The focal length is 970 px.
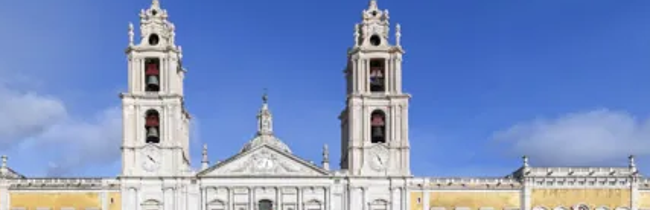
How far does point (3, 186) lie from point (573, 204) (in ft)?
124

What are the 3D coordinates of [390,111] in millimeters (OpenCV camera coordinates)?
(4361, 466, 65626)

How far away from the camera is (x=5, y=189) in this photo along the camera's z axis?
63015 mm

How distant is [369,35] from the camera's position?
219ft

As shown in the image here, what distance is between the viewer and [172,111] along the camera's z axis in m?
64.3

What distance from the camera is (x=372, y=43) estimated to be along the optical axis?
67.2 meters

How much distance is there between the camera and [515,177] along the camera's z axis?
66482 millimetres

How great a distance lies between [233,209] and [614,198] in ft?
82.5

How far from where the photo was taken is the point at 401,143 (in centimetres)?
6525

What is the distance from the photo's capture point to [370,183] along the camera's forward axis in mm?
64767

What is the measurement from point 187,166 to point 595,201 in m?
27.5

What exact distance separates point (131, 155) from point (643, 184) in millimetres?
33939

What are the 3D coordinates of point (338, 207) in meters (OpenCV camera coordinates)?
(0.88, 6.82, 64.49)

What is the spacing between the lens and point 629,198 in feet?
214

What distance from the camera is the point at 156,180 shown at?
209 ft

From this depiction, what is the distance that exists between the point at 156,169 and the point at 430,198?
18355 mm

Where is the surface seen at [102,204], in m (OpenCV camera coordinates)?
(-14.80, 6.63, 63.75)

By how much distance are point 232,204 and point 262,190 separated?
2.20 metres
